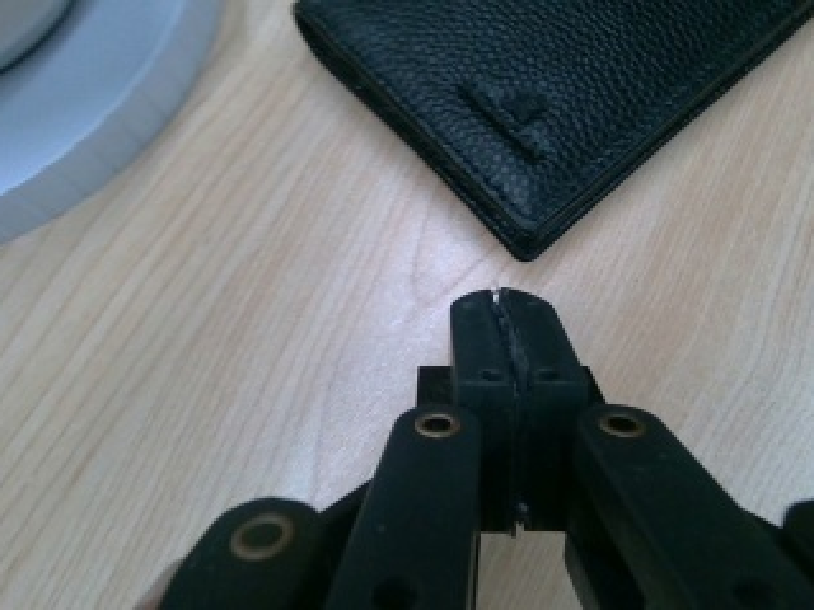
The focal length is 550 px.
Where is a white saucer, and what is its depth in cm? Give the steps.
Location: (21, 141)
Edges: (19, 63), (95, 190)
Apparent span = √((95 - 19)² + (190 - 63)²) = 148 px
Physical span ≈ 4.0 cm
Depth = focal length · physical span / apparent span = 550 · 4.0 / 148 = 14.9 cm
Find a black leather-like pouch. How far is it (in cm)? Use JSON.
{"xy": [535, 92], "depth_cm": 13.4}
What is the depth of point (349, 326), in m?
0.14
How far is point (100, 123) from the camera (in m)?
0.14
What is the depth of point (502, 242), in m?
0.14
